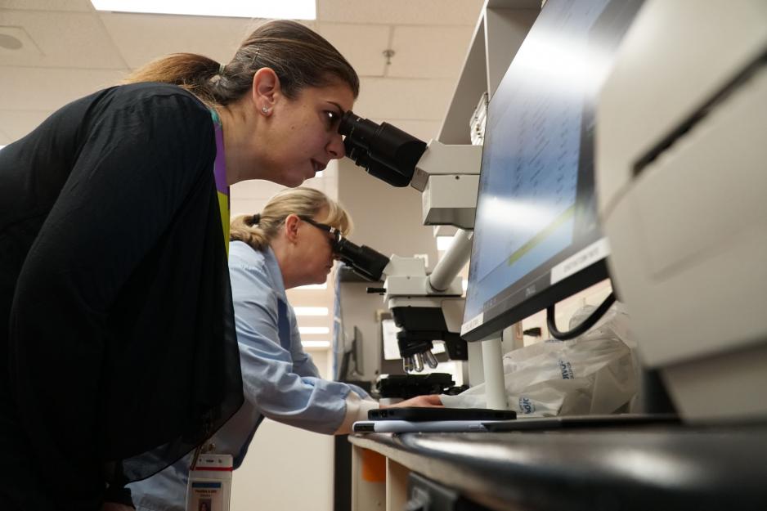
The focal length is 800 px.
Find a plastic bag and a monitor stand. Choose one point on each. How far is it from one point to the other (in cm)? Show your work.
Plastic bag: at (567, 374), depth ≈ 117.0 cm
Monitor stand: at (489, 369), depth ≈ 131.6 cm
Offset across the image ≈ 9.7 cm
Depth offset = 131.6 − 117.0 = 14.6 cm
Total distance = √(offset across the image² + depth offset²) = √(9.7² + 14.6²) = 17.5 cm
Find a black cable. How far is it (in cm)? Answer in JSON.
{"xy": [583, 323], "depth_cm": 93.2}
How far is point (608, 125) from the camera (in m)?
0.616
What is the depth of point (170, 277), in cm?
125.2
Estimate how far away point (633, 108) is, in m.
0.599
